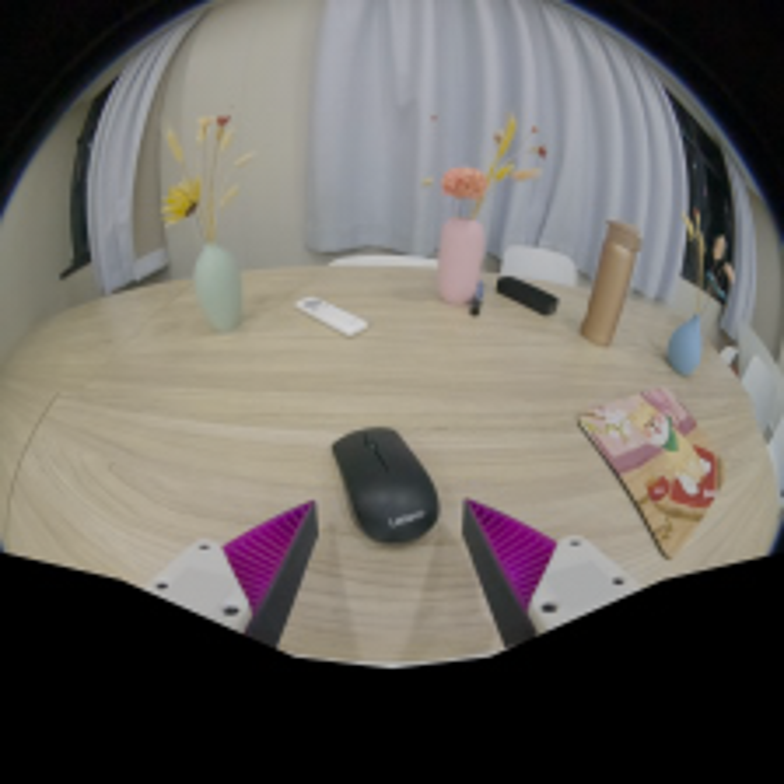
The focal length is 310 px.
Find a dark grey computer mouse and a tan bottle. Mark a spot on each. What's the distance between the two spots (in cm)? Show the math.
Dark grey computer mouse: pixel (383, 481), depth ~ 20.0 cm
Tan bottle: pixel (610, 288), depth ~ 36.7 cm
Offset across the image ~ 41.1 cm
Depth offset = 36.7 - 20.0 = 16.7 cm
Total distance = sqrt(offset across the image**2 + depth offset**2) = sqrt(41.1**2 + 16.7**2) = 44.4 cm
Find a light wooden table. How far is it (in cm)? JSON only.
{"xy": [211, 439], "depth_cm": 25.4}
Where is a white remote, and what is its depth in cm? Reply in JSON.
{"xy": [330, 316], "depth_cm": 43.2}
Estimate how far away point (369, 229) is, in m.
0.94
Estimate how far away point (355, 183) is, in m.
0.84
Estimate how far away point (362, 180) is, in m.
0.83
